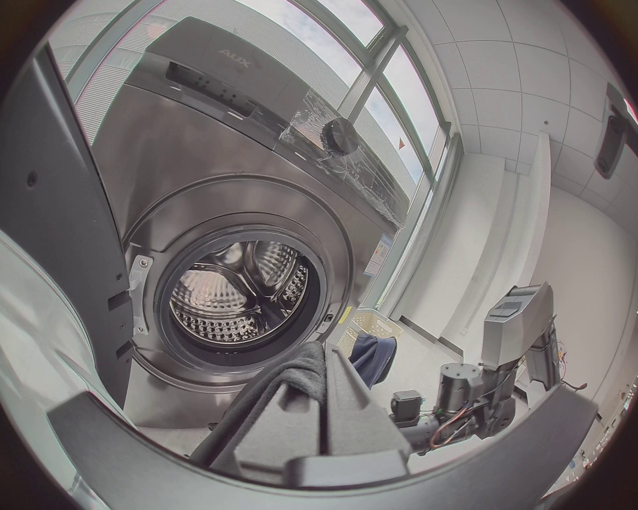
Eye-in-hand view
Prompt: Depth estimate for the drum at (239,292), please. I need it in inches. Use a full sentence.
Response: The camera sees the drum at (239,292) at a depth of 22.4 in.

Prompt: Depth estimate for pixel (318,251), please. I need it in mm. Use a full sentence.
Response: Relative to the camera, pixel (318,251) sits at a depth of 316 mm.

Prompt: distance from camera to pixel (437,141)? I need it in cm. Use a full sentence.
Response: From the viewpoint of this photo, pixel (437,141) is 170.2 cm away.

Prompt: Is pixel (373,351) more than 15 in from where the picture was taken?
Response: Yes.

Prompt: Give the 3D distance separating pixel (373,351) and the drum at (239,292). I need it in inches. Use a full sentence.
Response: The real-world distance between pixel (373,351) and the drum at (239,292) is approximately 22.5 in.

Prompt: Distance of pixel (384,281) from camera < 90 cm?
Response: No.

